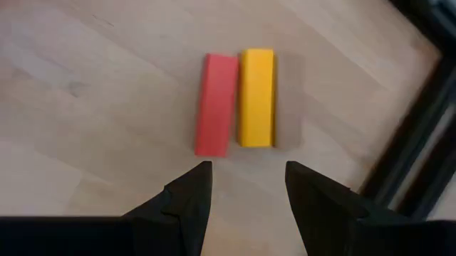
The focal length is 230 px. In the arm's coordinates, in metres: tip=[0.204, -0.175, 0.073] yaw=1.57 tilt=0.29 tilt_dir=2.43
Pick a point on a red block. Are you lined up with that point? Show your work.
Red block: pixel (216, 104)
Going straight down, the gripper lands at: (223, 139)
Offset right in the picture ~ -0.006 m
Offset up in the picture ~ 0.027 m
Picture right, in the arm's axes = (cos(yaw), sin(yaw)) = (cos(1.57), sin(1.57)) = (0.001, 1.000)
Picture up, in the arm's axes = (-sin(yaw), cos(yaw)) = (-1.000, 0.001)
Move = offset right * picture right + offset up * picture up = -0.006 * (0.001, 1.000) + 0.027 * (-1.000, 0.001) = (-0.027, -0.006) m
Goal = tip + move = (0.204, -0.175) + (-0.027, -0.006) = (0.177, -0.181) m
Length of the move = sqrt((-0.027)**2 + (-0.006)**2) = 0.028 m
Lined up (within 0.02 m)? 0.028 >= 0.02, so no
